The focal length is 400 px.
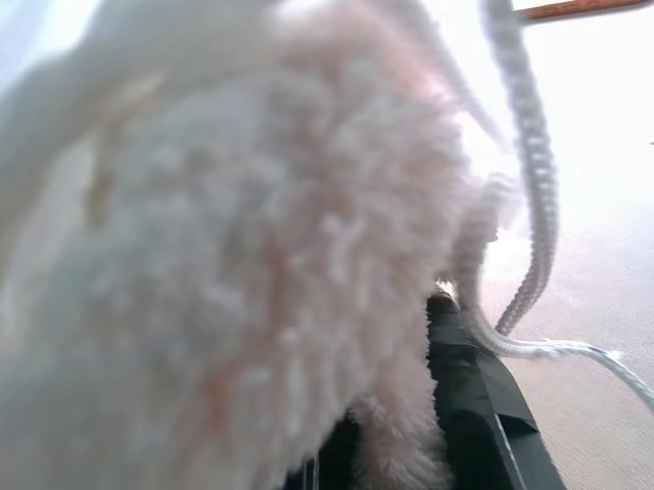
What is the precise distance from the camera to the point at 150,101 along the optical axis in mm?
61

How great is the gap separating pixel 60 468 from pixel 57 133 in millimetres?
47

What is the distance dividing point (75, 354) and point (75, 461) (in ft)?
0.045

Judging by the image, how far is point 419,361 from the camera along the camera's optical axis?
6.0 cm

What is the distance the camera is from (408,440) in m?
0.056

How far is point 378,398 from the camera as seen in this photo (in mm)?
58

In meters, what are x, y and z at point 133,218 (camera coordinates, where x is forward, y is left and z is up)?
(0.057, 0.027, 0.004)

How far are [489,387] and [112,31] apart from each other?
0.077 metres

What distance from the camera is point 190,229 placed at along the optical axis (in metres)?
0.058

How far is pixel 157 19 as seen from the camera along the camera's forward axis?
0.062 meters

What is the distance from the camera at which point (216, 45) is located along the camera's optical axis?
0.206 ft

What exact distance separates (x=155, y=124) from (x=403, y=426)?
57 millimetres

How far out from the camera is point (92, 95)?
0.201 feet

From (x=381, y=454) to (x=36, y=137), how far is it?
69mm

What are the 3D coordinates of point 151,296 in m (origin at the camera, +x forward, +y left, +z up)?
(0.056, 0.024, -0.007)

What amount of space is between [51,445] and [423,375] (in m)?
0.052

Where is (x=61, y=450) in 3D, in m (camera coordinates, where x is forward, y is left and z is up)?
(0.052, 0.034, -0.027)

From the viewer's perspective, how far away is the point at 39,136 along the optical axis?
0.199 ft
